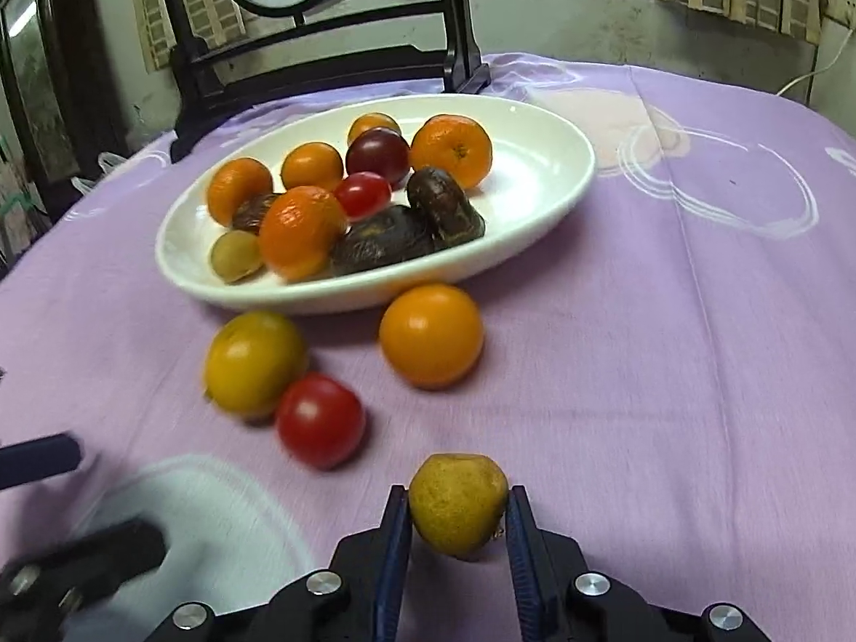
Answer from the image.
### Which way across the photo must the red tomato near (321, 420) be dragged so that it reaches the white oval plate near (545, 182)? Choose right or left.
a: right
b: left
a

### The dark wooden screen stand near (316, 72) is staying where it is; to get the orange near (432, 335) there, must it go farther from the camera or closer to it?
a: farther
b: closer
a

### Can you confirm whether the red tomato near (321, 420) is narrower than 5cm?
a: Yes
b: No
a

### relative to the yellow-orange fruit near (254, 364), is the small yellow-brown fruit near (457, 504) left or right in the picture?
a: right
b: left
a

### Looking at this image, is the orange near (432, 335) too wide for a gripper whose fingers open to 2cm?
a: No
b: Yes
b

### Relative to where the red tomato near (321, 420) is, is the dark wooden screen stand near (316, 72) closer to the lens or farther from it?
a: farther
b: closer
a

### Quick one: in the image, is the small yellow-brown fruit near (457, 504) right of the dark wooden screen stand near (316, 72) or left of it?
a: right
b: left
a

